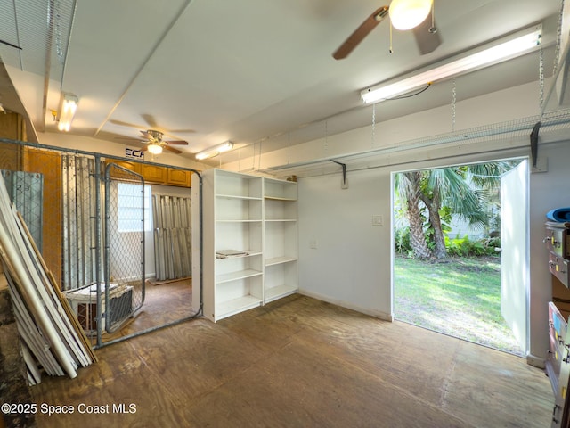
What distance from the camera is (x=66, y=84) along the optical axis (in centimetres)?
221

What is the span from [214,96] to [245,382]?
9.49 feet

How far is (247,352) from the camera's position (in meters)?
2.26

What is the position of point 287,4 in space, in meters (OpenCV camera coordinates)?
(0.01, -1.35, 1.39)

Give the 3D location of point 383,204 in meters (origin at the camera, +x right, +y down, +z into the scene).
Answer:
(1.40, -0.13, 3.06)

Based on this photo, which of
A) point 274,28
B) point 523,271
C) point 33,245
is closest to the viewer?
point 274,28

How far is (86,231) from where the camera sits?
3580 mm

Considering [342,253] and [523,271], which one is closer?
[523,271]

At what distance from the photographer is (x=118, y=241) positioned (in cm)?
435

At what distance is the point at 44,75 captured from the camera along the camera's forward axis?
2.08m

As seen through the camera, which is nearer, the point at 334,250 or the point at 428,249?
the point at 334,250

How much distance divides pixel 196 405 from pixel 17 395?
1.07m

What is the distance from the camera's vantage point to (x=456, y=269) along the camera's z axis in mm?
5238

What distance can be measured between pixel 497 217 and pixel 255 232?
6.03m

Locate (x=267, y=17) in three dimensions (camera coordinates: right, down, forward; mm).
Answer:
(-120, -1353, 1482)

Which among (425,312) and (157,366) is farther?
(425,312)

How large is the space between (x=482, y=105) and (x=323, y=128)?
1.85m

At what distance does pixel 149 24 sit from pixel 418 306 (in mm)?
4656

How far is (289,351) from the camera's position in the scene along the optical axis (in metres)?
2.29

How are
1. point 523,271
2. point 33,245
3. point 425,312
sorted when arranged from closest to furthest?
point 33,245 → point 523,271 → point 425,312

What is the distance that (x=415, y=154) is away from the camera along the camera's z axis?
277 centimetres

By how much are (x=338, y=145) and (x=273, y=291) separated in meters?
2.76

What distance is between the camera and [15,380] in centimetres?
137
